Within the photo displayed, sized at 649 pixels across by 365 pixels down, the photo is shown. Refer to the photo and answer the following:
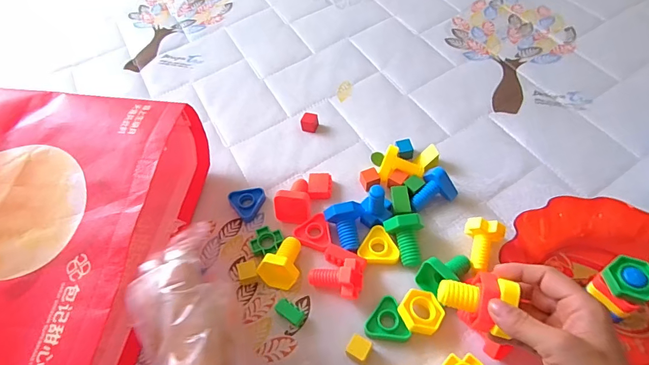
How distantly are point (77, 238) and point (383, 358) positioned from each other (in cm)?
32.6

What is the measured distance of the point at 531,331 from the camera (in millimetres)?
274

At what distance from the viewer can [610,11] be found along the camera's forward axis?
0.68 metres

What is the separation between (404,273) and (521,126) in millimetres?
280

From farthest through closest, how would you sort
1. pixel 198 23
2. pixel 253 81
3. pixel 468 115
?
pixel 198 23
pixel 253 81
pixel 468 115

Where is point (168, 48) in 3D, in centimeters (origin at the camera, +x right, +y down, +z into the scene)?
(-27.9, -24.0, 71.9)

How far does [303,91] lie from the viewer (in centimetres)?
64.0

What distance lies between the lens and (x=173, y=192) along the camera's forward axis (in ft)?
1.74

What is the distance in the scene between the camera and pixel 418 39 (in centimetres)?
68.6

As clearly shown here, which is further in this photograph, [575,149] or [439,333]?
[575,149]

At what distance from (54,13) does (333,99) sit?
0.60 metres

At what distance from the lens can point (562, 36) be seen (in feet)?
2.15

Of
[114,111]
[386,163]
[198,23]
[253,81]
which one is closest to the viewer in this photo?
[114,111]

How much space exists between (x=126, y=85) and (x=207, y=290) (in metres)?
0.48

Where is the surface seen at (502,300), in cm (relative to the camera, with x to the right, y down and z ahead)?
(13.3, 8.8, 30.2)

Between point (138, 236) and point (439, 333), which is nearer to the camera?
point (439, 333)

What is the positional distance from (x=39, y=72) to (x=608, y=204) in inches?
34.10

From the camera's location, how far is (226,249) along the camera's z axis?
488 millimetres

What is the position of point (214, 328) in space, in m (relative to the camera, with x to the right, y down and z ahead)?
(-0.083, 0.110, 0.305)

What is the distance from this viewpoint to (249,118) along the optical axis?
0.62m

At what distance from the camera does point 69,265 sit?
0.39 m

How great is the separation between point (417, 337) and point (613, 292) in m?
0.19

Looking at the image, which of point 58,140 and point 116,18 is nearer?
point 58,140
